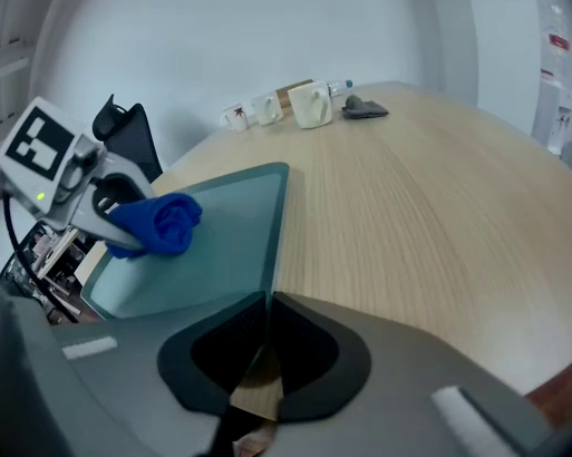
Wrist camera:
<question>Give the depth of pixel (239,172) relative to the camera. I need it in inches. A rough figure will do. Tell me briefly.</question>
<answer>Along the camera's viewing axis, pixel (239,172) is 9 in out.</answer>
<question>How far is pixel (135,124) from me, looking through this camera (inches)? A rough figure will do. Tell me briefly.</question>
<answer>Relative to the camera, pixel (135,124) sits at a depth of 21 in.</answer>
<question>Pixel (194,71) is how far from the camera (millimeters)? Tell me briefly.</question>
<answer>The z-distance from the camera to pixel (194,71) is 582 mm.</answer>
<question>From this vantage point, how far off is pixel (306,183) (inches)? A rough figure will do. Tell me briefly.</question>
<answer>Pixel (306,183) has a depth from the camera of 8 in.</answer>
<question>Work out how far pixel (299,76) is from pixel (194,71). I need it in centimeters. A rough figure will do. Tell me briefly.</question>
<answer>distance from pixel (299,76) to pixel (194,71) is roughly 56 cm</answer>
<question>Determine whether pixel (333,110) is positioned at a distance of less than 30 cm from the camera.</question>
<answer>no</answer>
